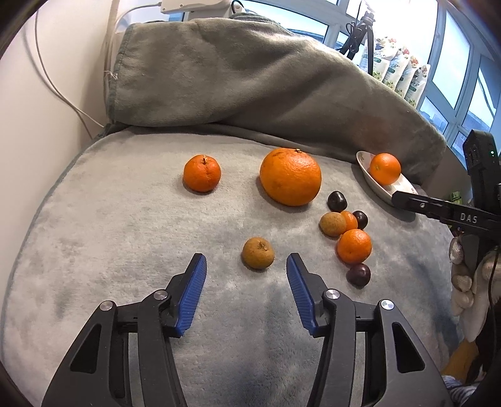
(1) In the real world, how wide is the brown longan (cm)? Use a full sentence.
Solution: To fit around the brown longan, the fingers should spread 2.7cm.
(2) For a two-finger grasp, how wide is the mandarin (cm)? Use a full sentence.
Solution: To fit around the mandarin, the fingers should spread 4.1cm.
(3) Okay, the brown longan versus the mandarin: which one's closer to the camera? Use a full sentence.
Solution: Between the brown longan and the mandarin, the one that comes first in depth is the brown longan.
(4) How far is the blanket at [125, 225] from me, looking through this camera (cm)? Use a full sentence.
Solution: The range from the camera to the blanket is 15.0cm.
